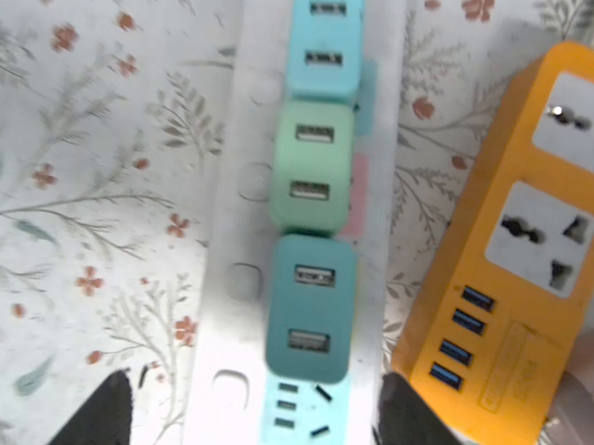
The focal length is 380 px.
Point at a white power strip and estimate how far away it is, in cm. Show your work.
Location: (219, 363)
Opposite edges: (209, 241), (386, 257)
Apparent size = sqrt((386 - 209)^2 + (257 - 241)^2) = 178 px
Physical size: about 7.6 cm
Depth = focal length * physical size / apparent size = 380 * 7.6 / 178 = 16.2 cm
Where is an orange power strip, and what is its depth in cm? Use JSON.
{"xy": [537, 228], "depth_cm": 15.6}
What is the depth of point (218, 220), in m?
0.17
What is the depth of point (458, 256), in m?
0.16
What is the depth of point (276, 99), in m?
0.18
